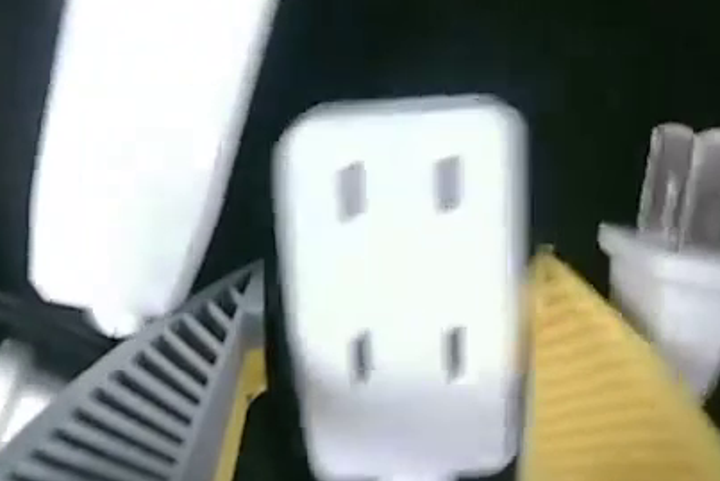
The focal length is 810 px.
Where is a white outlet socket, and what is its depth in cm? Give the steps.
Position in the image: (399, 279)
Edge pixels: (283, 307), (519, 302)
Size in pixels = √((519 − 283)² + (307 − 302)²) = 236 px
Real size ≈ 3.0 cm
Distance = focal length × real size / size in pixels = 810 × 3.0 / 236 = 10.3 cm
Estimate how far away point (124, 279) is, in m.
0.097
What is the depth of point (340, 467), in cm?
10.7
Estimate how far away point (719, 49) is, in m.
0.113
